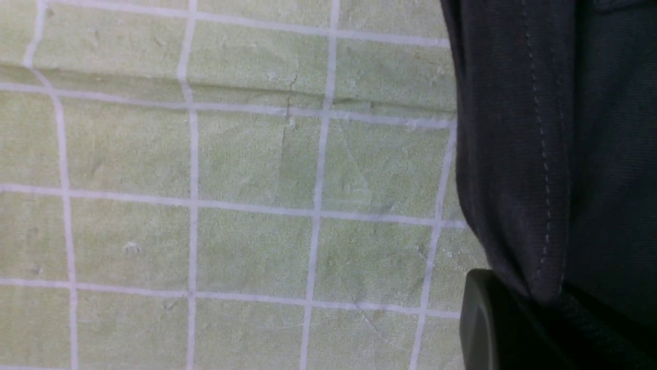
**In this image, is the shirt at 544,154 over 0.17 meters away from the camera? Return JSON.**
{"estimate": false}

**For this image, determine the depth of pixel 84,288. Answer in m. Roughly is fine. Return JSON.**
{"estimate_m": 0.19}

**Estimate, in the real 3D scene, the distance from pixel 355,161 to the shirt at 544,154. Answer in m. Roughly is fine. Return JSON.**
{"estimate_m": 0.08}

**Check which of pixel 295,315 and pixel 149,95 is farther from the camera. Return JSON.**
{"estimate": "pixel 295,315"}

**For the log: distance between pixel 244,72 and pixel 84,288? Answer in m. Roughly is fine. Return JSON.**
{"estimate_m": 0.11}

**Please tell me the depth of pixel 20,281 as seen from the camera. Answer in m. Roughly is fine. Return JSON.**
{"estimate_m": 0.18}

